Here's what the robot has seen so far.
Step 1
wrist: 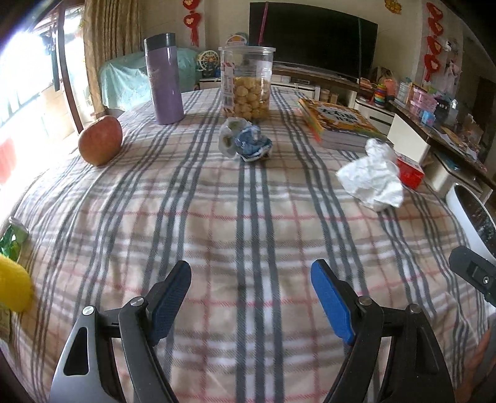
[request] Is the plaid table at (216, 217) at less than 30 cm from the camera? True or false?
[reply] True
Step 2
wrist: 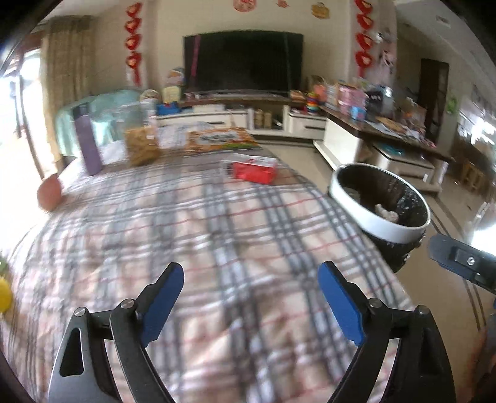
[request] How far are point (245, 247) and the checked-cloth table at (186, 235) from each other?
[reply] Close to 7.5 cm.
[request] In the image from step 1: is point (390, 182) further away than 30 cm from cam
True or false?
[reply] False
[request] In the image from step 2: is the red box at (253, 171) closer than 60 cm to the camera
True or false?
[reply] True
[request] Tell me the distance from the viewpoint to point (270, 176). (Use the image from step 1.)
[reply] 20.6 cm or so.
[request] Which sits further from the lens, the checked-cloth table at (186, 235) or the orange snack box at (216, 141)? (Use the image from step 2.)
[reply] The orange snack box is the farther one.
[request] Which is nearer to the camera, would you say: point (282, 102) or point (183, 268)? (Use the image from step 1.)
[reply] That's point (183, 268).
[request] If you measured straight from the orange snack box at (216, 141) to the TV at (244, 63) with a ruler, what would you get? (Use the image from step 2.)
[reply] About 158.2 cm, straight-line.
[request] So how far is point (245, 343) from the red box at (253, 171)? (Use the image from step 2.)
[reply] It comes to 24.0 cm.
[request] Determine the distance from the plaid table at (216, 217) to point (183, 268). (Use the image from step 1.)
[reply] They're about 7.4 cm apart.
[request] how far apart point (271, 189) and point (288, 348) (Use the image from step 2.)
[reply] Looks like 21.8 cm.
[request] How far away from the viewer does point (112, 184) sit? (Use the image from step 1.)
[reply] I'd estimate 19.8 cm.
